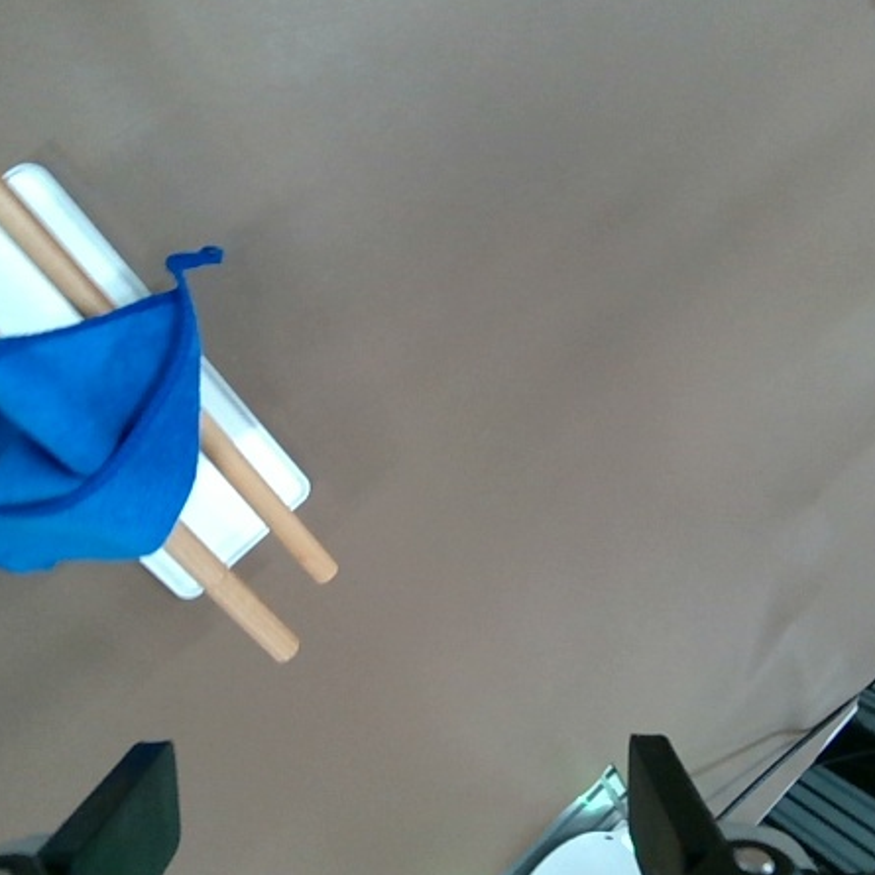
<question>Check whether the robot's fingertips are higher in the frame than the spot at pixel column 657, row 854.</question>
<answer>Yes.</answer>
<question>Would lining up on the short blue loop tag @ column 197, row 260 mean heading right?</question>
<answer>No</answer>
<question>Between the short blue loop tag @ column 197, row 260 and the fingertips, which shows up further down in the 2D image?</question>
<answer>The fingertips are further down in the 2D image.</answer>
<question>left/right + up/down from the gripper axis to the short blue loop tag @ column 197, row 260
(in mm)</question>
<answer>In the tool frame, pointing the fingers straight at the short blue loop tag @ column 197, row 260 calls for a shift of 134 millimeters left and 152 millimeters up.</answer>
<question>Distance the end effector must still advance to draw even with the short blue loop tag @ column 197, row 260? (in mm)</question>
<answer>Ignoring sideways offset, the short blue loop tag @ column 197, row 260 is ahead of the fingertips along the tool axis by 276 millimeters.</answer>
